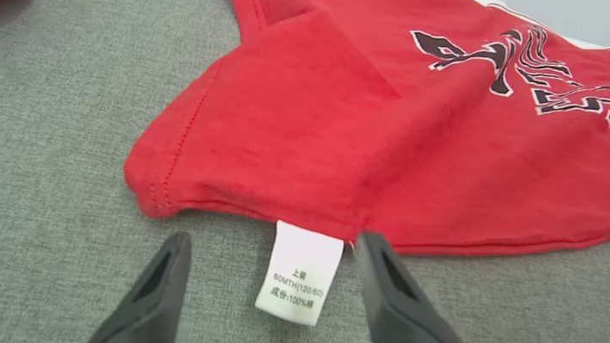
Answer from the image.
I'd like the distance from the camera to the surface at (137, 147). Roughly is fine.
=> Roughly 14 cm.
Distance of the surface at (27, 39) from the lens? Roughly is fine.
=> It's 19 cm away.
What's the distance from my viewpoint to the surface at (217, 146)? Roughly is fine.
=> It's about 15 cm away.
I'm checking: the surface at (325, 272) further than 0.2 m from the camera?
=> no
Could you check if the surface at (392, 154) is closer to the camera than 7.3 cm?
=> no
